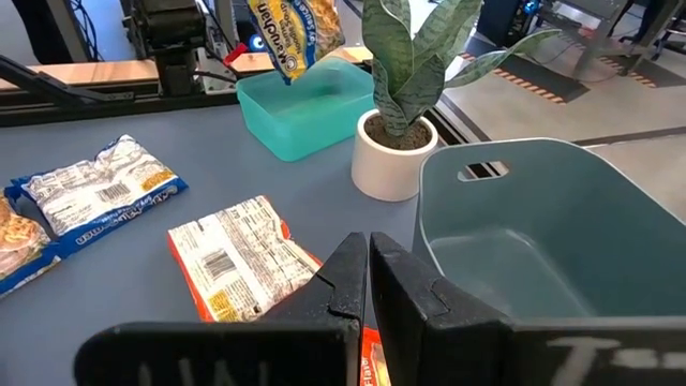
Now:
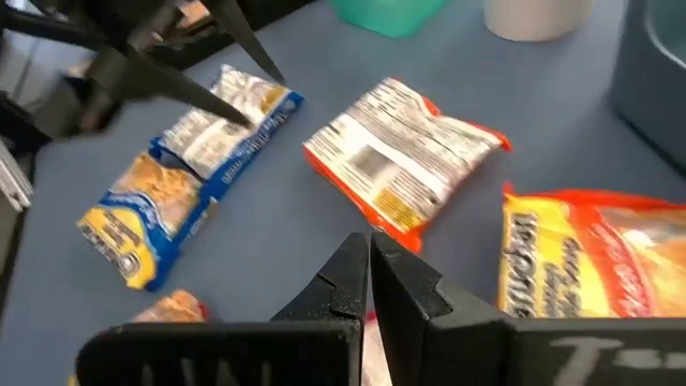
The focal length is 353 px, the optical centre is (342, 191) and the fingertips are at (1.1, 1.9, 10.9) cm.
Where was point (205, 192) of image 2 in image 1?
[50, 249]
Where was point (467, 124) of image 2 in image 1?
[305, 253]
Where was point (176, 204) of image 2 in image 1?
[11, 254]
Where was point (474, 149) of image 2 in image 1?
[301, 274]
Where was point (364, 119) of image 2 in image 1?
[228, 225]
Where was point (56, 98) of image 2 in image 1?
out of view
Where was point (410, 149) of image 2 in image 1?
[253, 261]
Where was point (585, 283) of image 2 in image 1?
out of view
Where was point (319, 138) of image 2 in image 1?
[184, 230]
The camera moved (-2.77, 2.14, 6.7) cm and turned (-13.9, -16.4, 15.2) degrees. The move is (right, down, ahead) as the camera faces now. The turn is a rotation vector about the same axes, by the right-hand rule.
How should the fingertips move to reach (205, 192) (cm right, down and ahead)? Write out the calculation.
Match in image 1: (50, 249)
Lens distortion: small, but there's too little parallax to triangulate reliably
Estimated depth: about 31.3 cm
Right of the camera = (x - centre x) * depth / focal length = (205 - 342) * 31.3 / 353 = -12.1 cm
Down from the camera = (y - centre y) * depth / focal length = (192 - 191) * 31.3 / 353 = 0.1 cm
From the fingertips = (right, down, depth) - fingertips = (-12.1, 0.1, 31.3) - (1.1, 1.9, 10.9) = (-13.2, -1.8, 20.4) cm
Would closing now pinch that exact spot? no
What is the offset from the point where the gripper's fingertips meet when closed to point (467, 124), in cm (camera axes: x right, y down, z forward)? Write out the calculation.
Match in image 1: (305, 253)
Lens distortion: small
Corrected for the turn = (305, 253) rotated by (13.9, 16.4, -15.2) degrees = (412, 161)
Parallax in x = 412 - 467 = -55 px
Pixels from centre = 412 - 342 = 70 px
Depth = (focal length * move right - pixels from centre * move ahead) / parallax = (353 * (-2.77) - 70 * 6.7) / (-55) = (-977.81 - 469) / (-55) = -1446.81 / (-55) = 26.3 cm
Right of the camera = (x - centre x) * depth / focal length = (467 - 342) * 26.3 / 353 = 9.3 cm
Down from the camera = (y - centre y) * depth / focal length = (124 - 191) * 26.3 / 353 = -5.0 cm
From the fingertips = (right, down, depth) - fingertips = (9.3, -5.0, 26.3) - (1.1, 1.9, 10.9) = (8.2, -6.9, 15.4) cm
Would closing now pinch that exact spot? no
